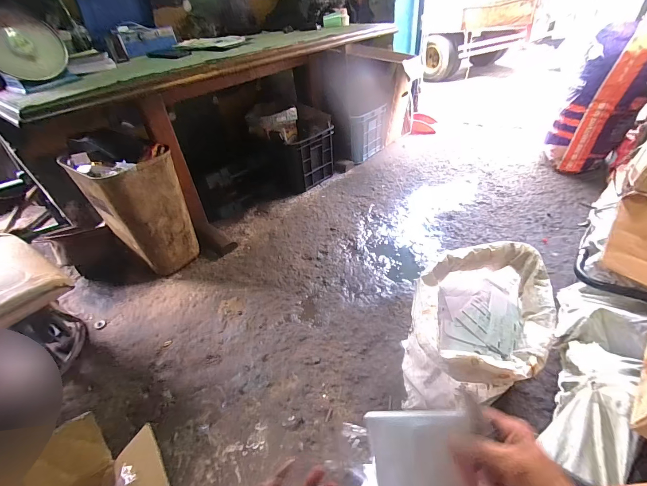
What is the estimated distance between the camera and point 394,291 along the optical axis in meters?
1.19

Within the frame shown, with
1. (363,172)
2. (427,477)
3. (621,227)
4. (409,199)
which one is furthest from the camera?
(363,172)

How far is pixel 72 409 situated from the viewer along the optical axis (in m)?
0.87

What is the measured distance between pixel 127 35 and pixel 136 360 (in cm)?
111.8

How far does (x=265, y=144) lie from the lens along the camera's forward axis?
1.74m

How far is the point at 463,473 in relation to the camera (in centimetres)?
34.6

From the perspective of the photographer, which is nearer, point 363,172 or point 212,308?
point 212,308

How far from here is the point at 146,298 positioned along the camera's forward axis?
124.0 cm

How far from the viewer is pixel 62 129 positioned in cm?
117.0

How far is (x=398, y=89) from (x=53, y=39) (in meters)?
1.65

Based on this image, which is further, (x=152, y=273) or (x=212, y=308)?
(x=152, y=273)

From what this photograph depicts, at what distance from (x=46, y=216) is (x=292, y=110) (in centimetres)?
152.3

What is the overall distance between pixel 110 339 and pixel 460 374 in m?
1.13

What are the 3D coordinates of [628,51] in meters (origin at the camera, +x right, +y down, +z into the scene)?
(1.325, -0.832, 1.322)

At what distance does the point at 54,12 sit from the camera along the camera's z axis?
0.99 meters

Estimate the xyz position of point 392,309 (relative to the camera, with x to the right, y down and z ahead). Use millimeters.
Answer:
(254, 246, 1123)

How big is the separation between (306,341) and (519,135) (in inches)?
78.67

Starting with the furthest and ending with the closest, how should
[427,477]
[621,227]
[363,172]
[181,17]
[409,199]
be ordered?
[363,172]
[409,199]
[181,17]
[621,227]
[427,477]

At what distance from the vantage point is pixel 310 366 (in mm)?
974

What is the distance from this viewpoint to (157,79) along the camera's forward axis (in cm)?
87.4

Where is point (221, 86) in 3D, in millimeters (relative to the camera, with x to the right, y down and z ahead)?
(-445, -685, 1332)

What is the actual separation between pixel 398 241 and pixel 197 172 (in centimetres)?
102.5

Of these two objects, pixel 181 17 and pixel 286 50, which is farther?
pixel 181 17
